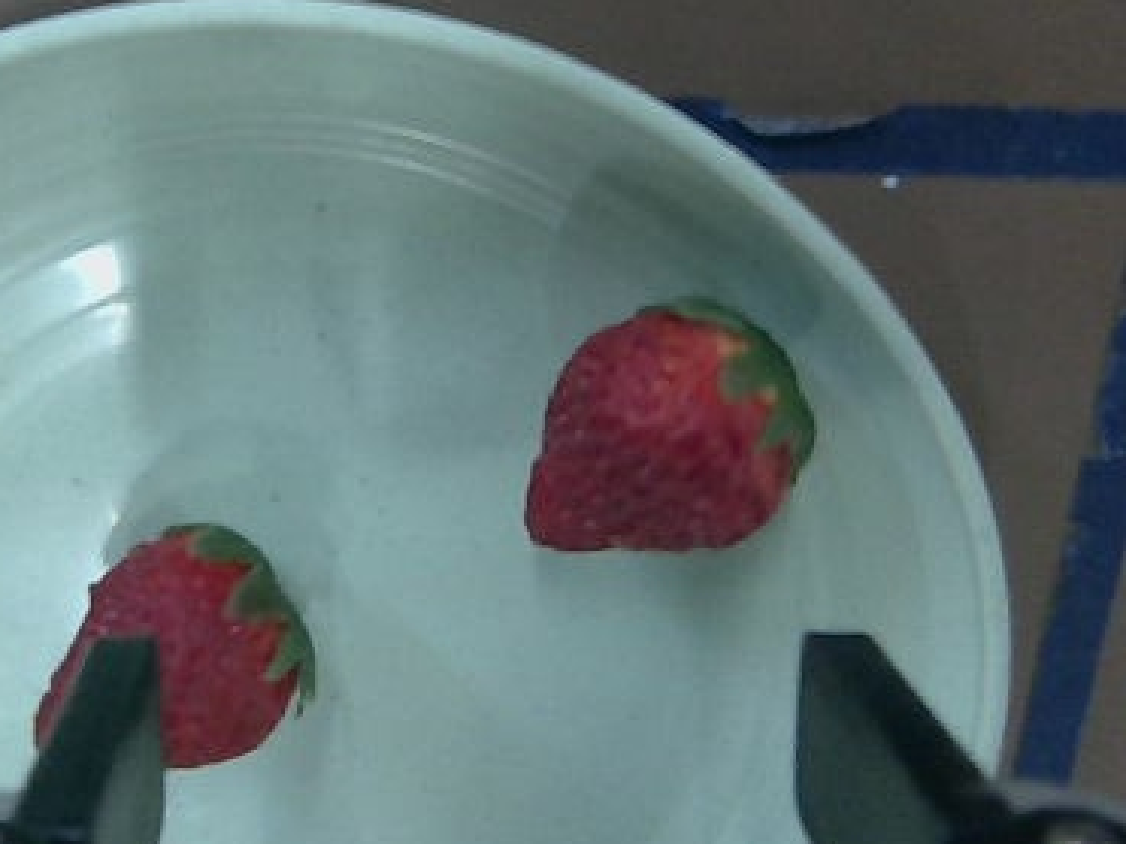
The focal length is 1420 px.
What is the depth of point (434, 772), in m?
0.21
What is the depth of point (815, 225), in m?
0.17
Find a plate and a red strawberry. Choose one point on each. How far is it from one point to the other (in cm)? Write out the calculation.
Plate: at (101, 279), depth ≈ 18.6 cm
Red strawberry: at (679, 431), depth ≈ 17.0 cm
Difference in the image plane ≈ 7.5 cm
Depth difference = 18.6 - 17.0 = 1.6 cm
Straight-line distance = √(difference in the image plane² + depth difference²) = √(7.5² + 1.6²) = 7.7 cm
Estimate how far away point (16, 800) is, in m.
0.12
